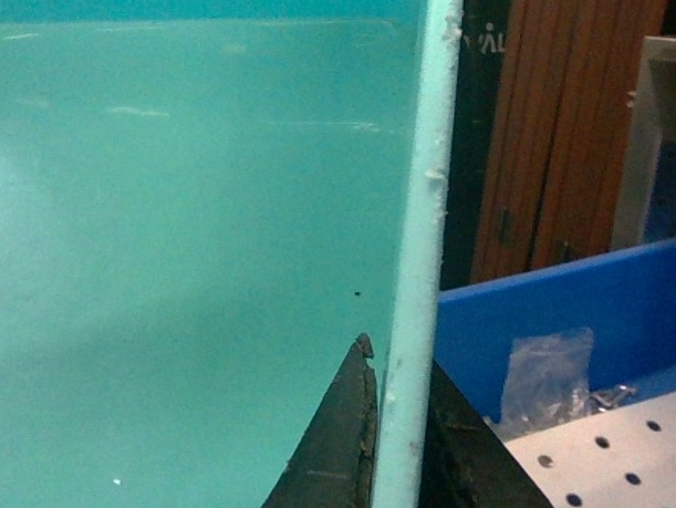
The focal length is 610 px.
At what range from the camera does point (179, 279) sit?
0.558 feet

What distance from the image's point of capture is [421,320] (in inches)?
3.00

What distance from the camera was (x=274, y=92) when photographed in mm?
181

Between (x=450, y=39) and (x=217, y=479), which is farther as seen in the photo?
(x=217, y=479)

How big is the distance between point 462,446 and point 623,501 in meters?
0.496

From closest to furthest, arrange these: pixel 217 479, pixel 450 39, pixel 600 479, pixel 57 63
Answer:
pixel 450 39
pixel 217 479
pixel 57 63
pixel 600 479

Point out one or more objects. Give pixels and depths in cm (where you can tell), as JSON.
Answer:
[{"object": "perforated white sheet", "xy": [663, 472], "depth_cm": 51.8}, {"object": "clear bag", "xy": [546, 371]}, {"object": "wooden panel", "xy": [571, 74]}]

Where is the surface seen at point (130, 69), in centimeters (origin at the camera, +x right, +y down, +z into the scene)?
(-6.5, -5.8, 18.8)

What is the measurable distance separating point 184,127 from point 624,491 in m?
0.479

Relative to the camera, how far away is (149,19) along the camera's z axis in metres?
0.191

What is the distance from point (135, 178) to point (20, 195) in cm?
3.5

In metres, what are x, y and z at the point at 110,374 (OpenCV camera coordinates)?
(-0.061, 0.032, 0.165)

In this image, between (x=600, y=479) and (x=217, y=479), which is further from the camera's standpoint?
(x=600, y=479)

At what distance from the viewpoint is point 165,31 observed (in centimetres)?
19.0

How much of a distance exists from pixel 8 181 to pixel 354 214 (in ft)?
0.343

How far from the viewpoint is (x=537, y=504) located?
0.226 ft

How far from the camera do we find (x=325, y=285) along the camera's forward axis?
165 millimetres

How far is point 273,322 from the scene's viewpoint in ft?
0.541
